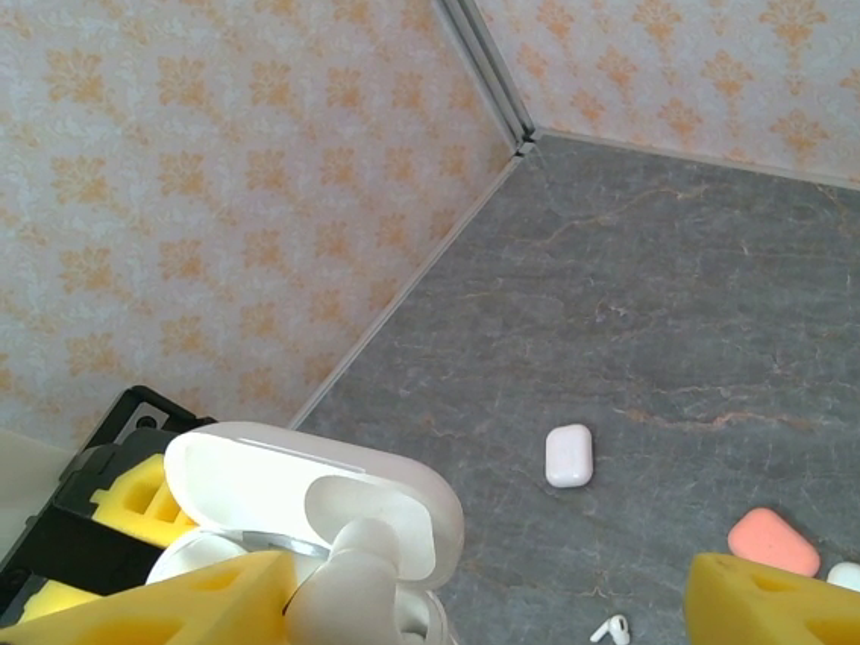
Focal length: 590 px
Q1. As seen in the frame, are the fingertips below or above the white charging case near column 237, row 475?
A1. Below.

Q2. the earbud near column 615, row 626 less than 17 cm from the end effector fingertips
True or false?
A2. False.

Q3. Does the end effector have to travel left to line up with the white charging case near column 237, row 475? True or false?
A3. True.

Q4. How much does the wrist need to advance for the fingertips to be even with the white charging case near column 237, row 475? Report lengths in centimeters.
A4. 1.8 cm.

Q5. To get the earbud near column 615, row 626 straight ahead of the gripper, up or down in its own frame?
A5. Down.

